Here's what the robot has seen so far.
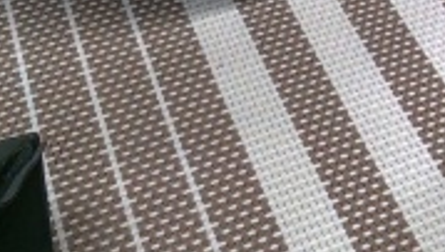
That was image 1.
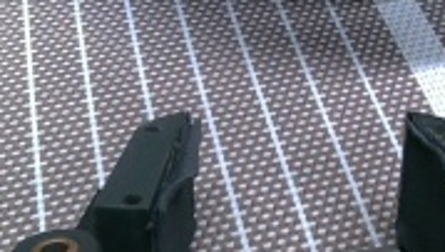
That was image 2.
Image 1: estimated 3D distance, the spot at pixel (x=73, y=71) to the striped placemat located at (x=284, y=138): 4.8 cm
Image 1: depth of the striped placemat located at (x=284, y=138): 10.9 cm
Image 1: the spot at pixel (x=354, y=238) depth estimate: 9.8 cm
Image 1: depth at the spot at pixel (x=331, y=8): 12.4 cm
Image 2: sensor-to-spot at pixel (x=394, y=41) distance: 13.5 cm
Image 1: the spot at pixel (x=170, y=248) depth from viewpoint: 9.9 cm
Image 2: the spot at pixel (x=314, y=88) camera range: 12.7 cm
